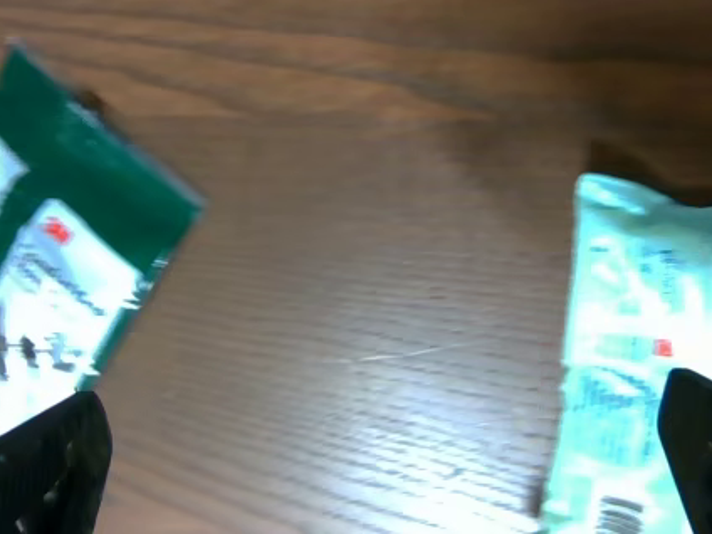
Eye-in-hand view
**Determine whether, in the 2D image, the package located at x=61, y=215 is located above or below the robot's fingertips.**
The package located at x=61, y=215 appears above the robot's fingertips in the 2D image.

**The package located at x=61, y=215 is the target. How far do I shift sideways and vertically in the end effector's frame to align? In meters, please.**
Shift 0.15 m to the left and 0.03 m down.

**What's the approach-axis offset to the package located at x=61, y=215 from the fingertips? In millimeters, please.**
166 mm forward.

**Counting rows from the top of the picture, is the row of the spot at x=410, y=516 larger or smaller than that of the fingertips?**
The row number is larger for the spot at x=410, y=516.

